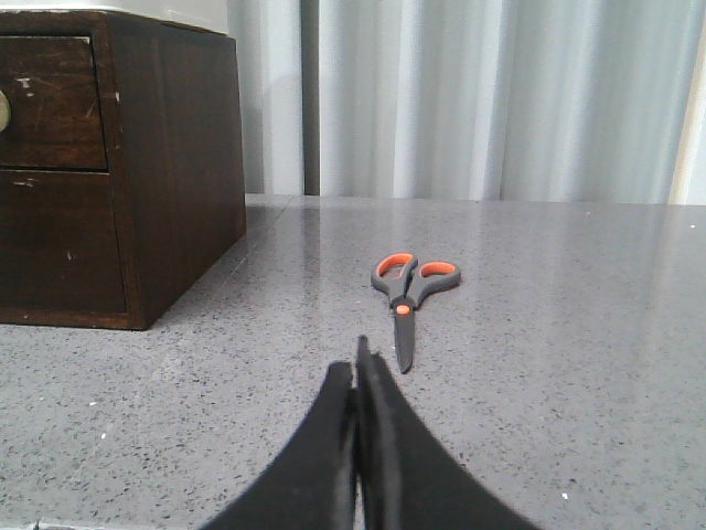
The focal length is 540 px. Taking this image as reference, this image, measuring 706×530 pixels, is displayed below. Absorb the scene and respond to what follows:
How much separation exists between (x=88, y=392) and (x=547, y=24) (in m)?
0.688

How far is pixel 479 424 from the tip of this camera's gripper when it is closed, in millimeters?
195

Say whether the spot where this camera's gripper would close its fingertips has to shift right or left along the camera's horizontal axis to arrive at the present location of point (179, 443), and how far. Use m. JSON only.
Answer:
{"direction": "left", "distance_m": 0.088}

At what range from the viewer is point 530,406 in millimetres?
307

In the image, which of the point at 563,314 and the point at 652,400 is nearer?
the point at 652,400

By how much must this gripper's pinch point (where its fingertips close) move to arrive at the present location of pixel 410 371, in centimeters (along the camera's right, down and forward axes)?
(3.5, 4.3, 22.4)

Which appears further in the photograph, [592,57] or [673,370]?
[592,57]

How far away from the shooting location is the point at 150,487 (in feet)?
0.804

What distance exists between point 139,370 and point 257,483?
29.3 centimetres

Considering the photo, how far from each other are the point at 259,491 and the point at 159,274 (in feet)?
1.167

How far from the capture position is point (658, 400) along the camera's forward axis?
1.031ft

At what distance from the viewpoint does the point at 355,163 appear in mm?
803

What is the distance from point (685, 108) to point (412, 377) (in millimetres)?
635

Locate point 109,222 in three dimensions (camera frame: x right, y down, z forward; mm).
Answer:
(-156, -19, 356)

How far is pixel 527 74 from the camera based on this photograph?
742mm

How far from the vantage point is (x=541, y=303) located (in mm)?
444

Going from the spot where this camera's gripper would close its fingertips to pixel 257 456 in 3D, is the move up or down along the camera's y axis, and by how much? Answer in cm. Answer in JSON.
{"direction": "down", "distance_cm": 6.7}

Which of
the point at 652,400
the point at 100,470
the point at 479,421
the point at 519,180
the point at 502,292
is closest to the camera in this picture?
the point at 100,470

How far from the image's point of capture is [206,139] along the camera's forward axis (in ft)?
1.573

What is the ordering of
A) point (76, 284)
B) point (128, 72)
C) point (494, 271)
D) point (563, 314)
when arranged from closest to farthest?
point (128, 72) < point (76, 284) < point (563, 314) < point (494, 271)

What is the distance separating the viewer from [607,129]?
2.480 feet

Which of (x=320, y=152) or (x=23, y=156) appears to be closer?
(x=23, y=156)

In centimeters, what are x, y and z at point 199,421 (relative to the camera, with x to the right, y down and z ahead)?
(-8.0, 9.0, 29.0)

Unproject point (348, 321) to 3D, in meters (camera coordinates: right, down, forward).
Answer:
(-0.001, 0.052, 0.406)

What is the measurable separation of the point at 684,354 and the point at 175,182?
382 mm

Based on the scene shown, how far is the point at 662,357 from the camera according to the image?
1.189ft

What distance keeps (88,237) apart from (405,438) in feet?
1.099
